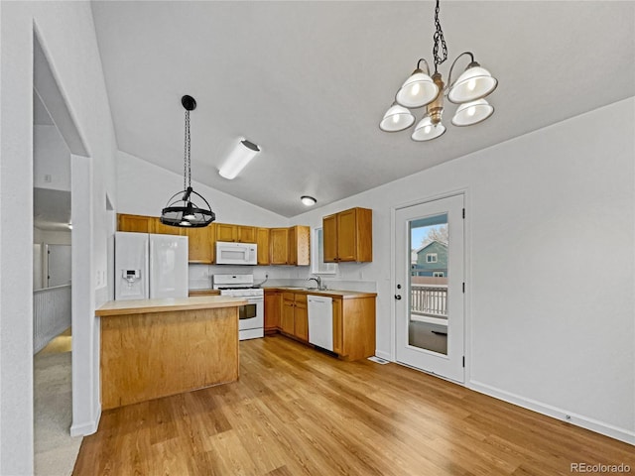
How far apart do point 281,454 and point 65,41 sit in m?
2.64

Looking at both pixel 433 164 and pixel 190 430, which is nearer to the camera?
pixel 190 430

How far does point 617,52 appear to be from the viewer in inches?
74.4

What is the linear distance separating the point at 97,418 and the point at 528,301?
3719 millimetres

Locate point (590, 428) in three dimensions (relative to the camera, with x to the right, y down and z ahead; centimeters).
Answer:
(205, 144, 229)

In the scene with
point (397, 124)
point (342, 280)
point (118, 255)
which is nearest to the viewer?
point (397, 124)

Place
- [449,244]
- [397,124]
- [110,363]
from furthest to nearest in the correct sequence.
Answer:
1. [449,244]
2. [110,363]
3. [397,124]

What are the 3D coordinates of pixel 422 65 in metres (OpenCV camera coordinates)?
(0.77, -1.26, 2.23)

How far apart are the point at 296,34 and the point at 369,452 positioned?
2.94 m

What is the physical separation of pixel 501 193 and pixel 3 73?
3301 millimetres

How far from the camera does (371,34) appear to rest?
6.77 ft

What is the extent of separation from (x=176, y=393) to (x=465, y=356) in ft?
9.65

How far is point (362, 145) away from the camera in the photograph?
337cm

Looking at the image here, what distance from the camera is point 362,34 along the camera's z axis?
2.08 metres

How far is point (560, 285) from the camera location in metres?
2.48

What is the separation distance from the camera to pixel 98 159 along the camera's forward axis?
2627mm

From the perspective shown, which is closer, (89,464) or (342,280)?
(89,464)

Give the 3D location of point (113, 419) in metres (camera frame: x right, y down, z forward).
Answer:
(-1.68, 1.50, 2.50)

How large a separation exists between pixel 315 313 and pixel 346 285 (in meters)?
0.71

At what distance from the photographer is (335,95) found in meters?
2.70

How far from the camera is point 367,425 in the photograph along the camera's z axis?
2.37 meters

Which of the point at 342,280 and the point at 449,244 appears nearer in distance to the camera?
the point at 449,244

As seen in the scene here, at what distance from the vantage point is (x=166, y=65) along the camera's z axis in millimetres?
2725
